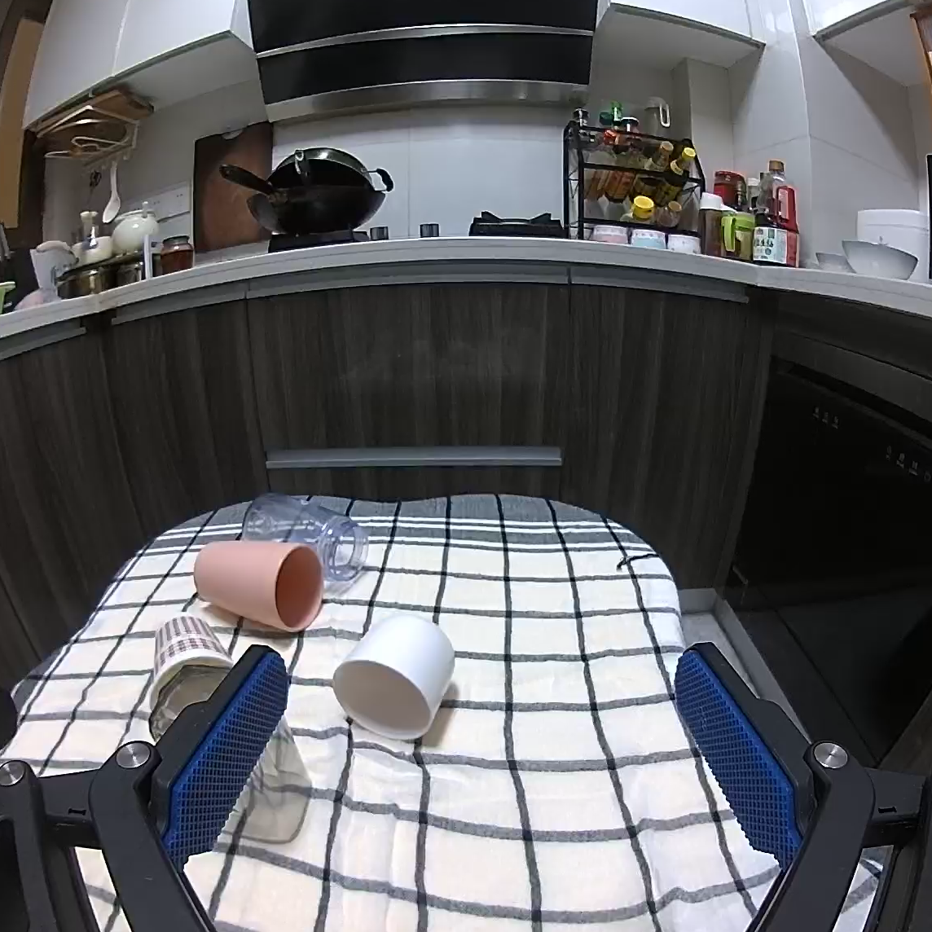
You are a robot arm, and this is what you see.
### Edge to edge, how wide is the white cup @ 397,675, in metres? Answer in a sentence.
A grasp on the white cup @ 397,675 requires a jaw opening of about 0.062 metres.

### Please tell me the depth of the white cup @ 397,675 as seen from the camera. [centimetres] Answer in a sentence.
Along the camera's viewing axis, the white cup @ 397,675 is 27.5 centimetres out.

